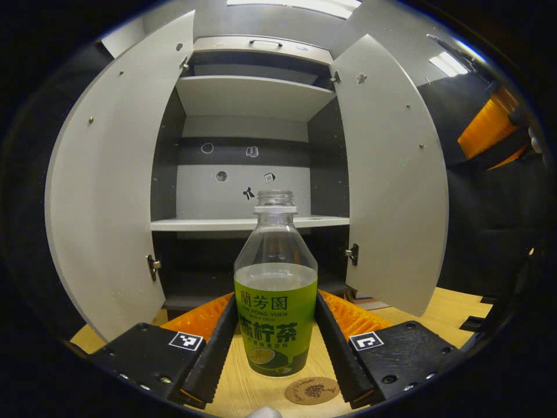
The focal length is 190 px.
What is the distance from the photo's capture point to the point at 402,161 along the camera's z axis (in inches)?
10.67

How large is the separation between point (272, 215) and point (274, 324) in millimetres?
82

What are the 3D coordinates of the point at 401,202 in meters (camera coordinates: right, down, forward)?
(0.222, -0.014, 0.284)

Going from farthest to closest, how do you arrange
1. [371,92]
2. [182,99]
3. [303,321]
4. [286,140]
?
[286,140] > [182,99] > [371,92] > [303,321]

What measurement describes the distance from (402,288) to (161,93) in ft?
2.151

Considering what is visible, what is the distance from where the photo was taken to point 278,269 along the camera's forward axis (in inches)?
4.17

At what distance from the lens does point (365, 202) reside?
1.252ft

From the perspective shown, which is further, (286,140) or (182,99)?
(286,140)

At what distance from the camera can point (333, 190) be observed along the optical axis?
0.524 m

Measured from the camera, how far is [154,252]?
0.302 m

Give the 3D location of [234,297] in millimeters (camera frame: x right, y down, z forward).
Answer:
(-34, 77, 124)

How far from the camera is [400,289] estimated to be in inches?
10.31

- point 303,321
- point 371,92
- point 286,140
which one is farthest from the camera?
point 286,140

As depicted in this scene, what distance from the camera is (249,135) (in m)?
0.613

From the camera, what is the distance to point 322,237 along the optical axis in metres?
0.571

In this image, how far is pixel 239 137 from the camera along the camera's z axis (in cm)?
60.1

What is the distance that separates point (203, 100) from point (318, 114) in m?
0.398

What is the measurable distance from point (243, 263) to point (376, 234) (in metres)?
0.325

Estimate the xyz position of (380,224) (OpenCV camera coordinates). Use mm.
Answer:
(208, 35, 335)

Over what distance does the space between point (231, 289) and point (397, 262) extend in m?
0.379

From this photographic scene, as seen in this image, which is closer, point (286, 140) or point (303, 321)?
point (303, 321)

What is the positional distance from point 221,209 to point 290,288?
20.61 inches

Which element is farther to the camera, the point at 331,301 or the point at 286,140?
the point at 286,140
